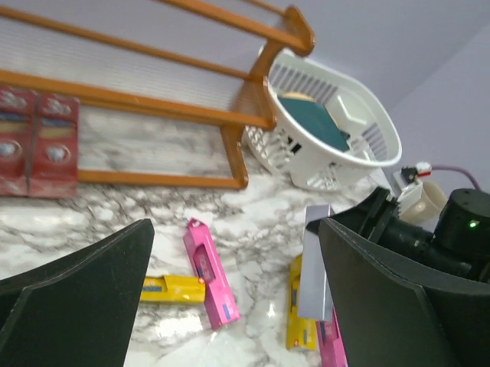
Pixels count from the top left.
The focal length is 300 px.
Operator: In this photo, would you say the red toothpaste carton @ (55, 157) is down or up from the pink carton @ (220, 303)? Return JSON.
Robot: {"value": "up"}
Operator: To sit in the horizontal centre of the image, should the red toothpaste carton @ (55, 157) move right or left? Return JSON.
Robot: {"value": "right"}
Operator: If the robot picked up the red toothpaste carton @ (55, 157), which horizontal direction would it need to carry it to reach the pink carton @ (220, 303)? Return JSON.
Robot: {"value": "right"}
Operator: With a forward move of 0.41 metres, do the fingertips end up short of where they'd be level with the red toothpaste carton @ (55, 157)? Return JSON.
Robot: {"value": false}
